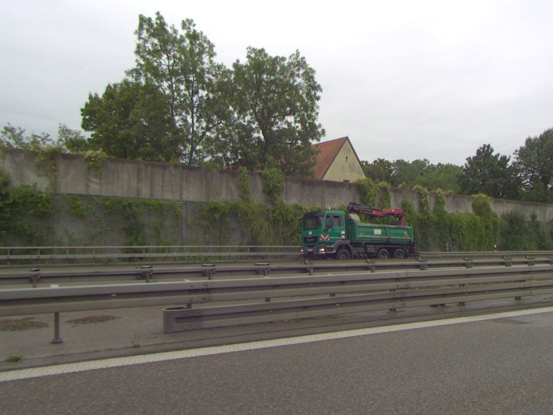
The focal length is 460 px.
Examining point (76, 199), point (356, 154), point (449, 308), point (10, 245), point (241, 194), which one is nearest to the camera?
point (449, 308)

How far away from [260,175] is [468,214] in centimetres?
2563

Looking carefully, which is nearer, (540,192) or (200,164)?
(200,164)

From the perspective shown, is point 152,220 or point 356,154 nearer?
point 152,220

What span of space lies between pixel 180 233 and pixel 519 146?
193ft

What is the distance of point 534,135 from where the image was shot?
7171cm

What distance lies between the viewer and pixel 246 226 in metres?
31.8

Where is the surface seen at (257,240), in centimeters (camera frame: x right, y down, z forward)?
(-133, 226, 3245)

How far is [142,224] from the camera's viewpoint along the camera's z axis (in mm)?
27474

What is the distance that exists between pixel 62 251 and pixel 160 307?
1933 cm

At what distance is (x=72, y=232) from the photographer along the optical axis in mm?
25597

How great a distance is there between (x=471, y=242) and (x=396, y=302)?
43541mm

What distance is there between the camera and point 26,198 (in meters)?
23.8

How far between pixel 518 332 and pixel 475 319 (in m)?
0.85

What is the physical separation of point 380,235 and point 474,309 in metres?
18.7

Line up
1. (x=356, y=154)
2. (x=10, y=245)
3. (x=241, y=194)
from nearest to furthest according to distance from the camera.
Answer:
(x=10, y=245) < (x=241, y=194) < (x=356, y=154)

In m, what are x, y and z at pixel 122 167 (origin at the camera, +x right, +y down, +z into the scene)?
(-9.38, -2.32, 27.67)

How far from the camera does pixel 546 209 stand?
193ft

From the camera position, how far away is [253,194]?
33134 mm

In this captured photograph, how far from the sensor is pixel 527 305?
899 cm

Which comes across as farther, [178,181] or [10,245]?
[178,181]

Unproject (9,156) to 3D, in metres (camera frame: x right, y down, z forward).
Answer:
(-14.25, -2.58, 24.30)

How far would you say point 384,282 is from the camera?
27.0ft
